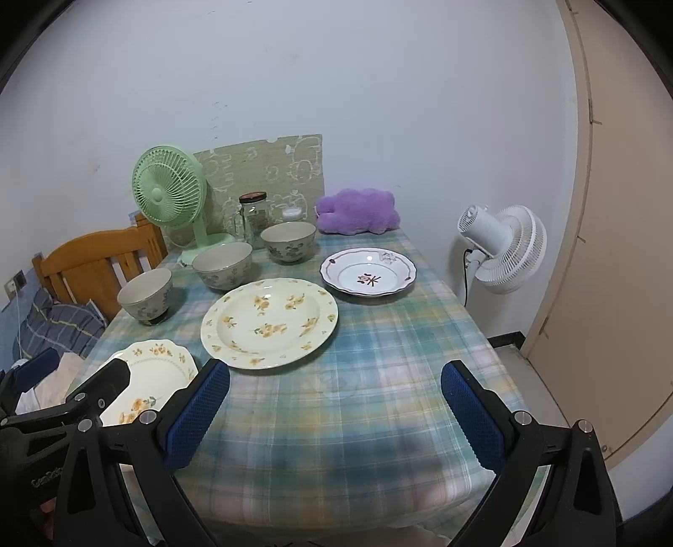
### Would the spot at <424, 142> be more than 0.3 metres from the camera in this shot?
yes

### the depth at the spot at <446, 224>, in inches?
31.5 inches

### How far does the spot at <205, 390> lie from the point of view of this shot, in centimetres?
8.4 centimetres

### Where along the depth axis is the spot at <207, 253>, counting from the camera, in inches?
19.5 inches

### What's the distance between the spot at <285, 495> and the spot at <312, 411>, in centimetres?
10.4 centimetres

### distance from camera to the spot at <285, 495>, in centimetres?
18.3 centimetres

